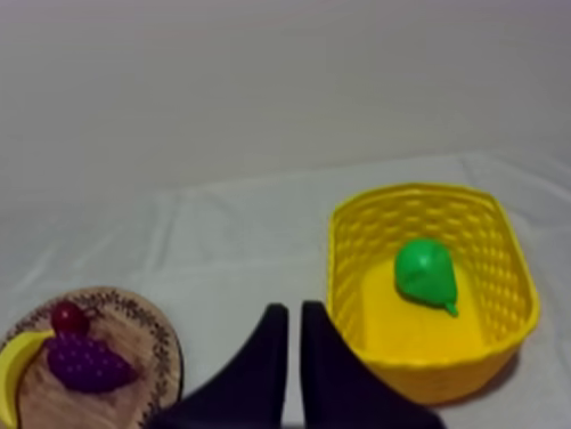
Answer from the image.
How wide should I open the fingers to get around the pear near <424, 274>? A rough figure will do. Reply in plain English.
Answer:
The estimated width of the pear near <424, 274> is 6 cm.
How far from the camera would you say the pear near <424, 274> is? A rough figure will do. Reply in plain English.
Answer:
In camera coordinates, the pear near <424, 274> has a depth of 44 cm.
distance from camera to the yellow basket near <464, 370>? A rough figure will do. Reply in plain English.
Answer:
The range from the camera to the yellow basket near <464, 370> is 31 cm.
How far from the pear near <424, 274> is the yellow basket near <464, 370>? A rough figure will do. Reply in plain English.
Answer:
The vector from the yellow basket near <464, 370> to the pear near <424, 274> has a length of 14 cm.
